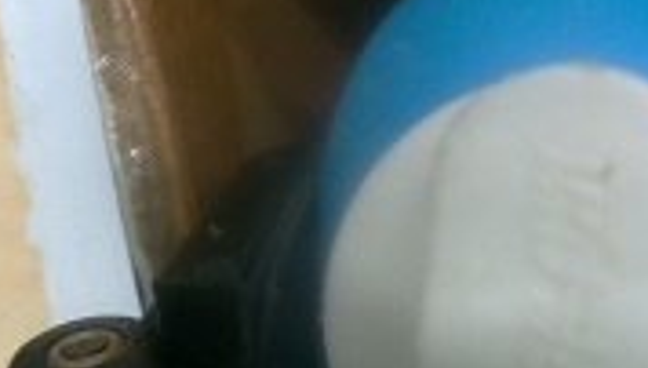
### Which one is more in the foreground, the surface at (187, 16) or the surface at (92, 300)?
The surface at (187, 16).

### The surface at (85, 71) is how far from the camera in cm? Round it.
28 centimetres.

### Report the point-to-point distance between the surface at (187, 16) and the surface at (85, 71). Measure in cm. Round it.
19 centimetres.

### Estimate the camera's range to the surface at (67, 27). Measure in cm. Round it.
28 centimetres.

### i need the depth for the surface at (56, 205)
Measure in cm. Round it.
28 centimetres.

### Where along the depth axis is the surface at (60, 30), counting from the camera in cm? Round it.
28 centimetres.

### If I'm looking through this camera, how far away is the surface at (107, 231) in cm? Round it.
28 centimetres.

